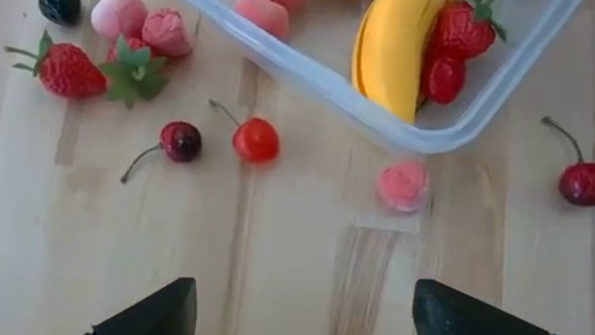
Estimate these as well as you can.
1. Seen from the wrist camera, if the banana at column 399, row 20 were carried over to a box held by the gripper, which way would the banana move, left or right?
left
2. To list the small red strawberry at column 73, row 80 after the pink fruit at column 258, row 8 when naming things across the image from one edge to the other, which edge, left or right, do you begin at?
right
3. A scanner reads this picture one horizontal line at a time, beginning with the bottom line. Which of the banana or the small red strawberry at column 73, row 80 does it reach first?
the small red strawberry
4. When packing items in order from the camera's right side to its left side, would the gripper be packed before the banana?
no
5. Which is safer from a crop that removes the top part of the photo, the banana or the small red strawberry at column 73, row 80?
the small red strawberry
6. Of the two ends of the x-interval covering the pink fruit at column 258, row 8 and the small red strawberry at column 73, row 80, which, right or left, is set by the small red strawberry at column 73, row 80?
left
